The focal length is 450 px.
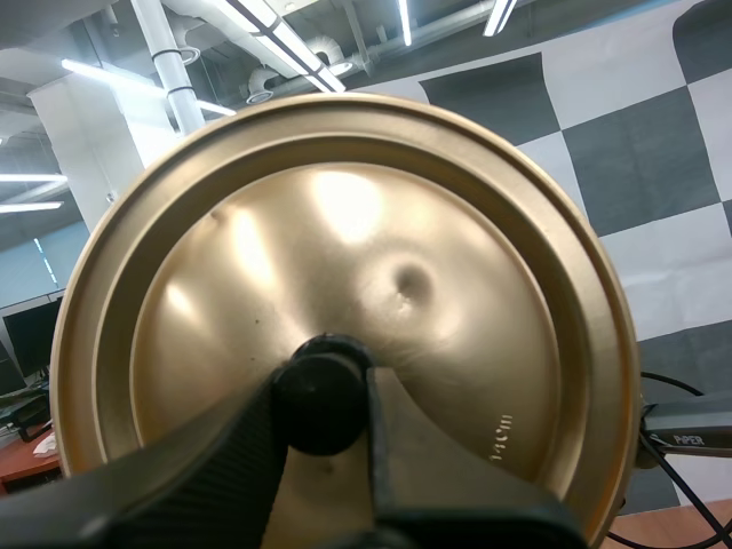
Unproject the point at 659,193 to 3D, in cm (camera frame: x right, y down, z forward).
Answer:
(37.7, -10.6, 58.3)

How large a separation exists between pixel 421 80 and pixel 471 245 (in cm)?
54.5

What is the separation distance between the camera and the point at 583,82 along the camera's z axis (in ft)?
1.92

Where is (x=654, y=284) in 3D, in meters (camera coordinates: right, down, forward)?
(0.384, 0.015, 0.603)

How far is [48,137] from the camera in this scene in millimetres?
3749

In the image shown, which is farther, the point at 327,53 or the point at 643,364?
the point at 327,53

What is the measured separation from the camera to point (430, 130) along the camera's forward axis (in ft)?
0.48

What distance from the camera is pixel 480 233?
0.489 feet

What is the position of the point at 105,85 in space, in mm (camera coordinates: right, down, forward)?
(-2068, -1454, 3393)

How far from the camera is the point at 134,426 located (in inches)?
6.02

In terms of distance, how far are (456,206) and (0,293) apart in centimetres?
588.9

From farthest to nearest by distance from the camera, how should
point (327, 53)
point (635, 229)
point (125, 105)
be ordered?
point (327, 53)
point (125, 105)
point (635, 229)

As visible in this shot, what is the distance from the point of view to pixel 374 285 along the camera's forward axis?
0.493ft

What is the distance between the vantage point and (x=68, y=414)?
14.8cm

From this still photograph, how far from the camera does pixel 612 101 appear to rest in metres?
0.58

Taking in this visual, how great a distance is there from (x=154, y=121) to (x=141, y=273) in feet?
13.53

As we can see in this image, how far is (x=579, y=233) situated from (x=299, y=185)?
0.09 meters

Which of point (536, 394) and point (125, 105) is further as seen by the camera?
point (125, 105)

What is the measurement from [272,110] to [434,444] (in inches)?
4.82

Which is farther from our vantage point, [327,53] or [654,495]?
[327,53]

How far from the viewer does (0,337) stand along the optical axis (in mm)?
1920

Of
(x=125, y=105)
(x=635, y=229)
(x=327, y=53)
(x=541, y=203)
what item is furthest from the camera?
(x=327, y=53)

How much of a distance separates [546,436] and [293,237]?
0.11 meters
